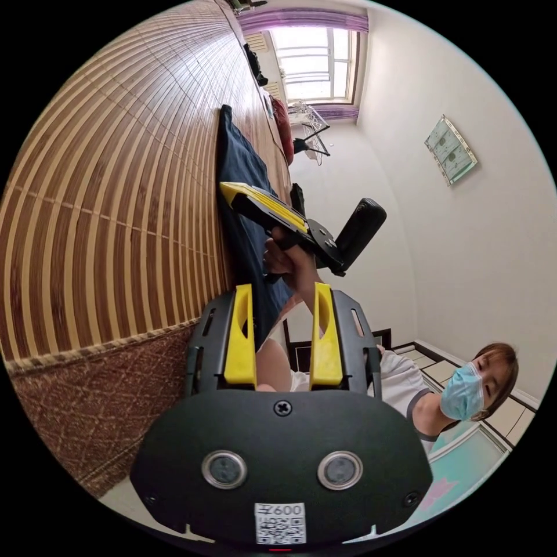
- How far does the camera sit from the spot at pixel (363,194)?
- Approximately 3.29m.
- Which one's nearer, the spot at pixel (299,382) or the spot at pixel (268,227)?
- The spot at pixel (268,227).
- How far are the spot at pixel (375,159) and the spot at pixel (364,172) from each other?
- Approximately 0.60m.
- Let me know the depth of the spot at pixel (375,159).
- Approximately 3.18m.
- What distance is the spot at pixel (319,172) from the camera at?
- Approximately 3.47m.
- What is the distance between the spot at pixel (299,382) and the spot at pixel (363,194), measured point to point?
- Approximately 4.10m.
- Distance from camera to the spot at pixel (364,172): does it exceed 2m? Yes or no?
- Yes.
